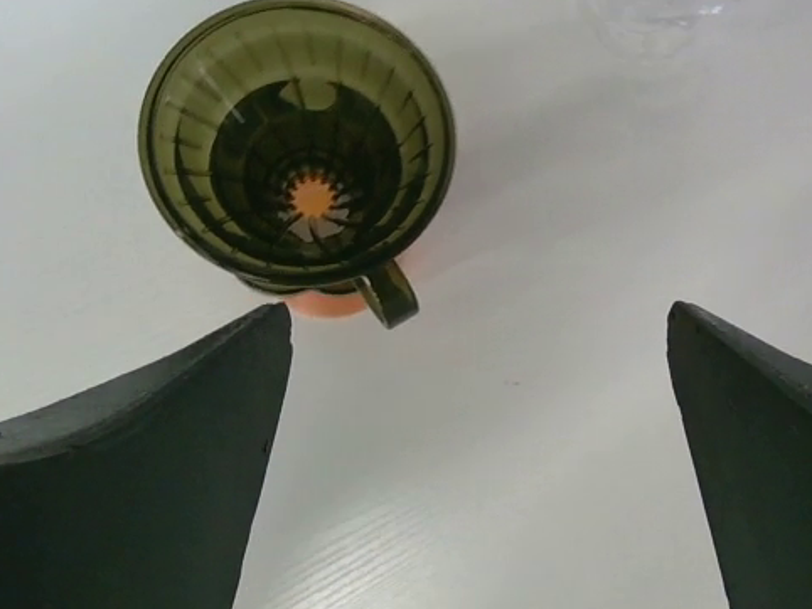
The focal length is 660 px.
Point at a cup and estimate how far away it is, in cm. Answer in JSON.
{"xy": [297, 135], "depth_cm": 28.0}
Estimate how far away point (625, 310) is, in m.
0.452
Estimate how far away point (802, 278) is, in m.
0.486
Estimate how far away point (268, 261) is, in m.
0.222
